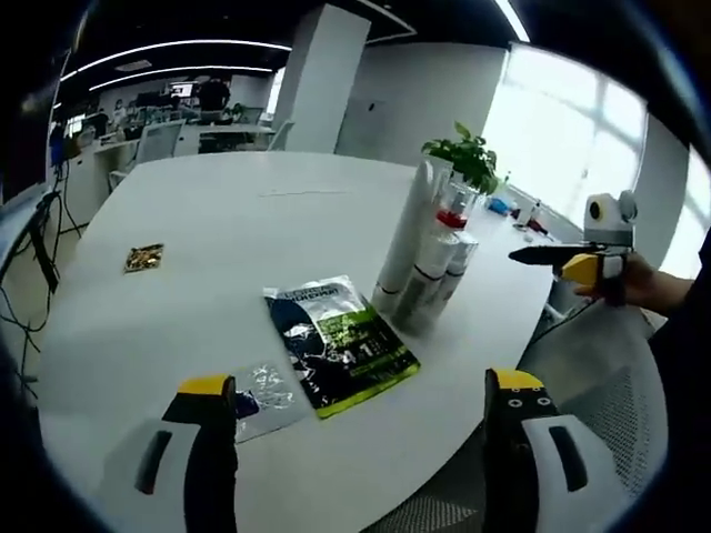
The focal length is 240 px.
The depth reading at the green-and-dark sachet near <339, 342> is 23.0 cm.
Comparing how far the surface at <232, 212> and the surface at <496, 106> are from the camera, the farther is the surface at <496, 106>.
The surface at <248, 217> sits 40.1 cm from the camera.
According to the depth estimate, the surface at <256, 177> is 60.6 cm from the camera.
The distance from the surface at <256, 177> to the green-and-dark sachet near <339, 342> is 58.0 cm.
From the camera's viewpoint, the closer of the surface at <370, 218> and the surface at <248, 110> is the surface at <370, 218>.
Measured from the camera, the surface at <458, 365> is 23.9 cm away.
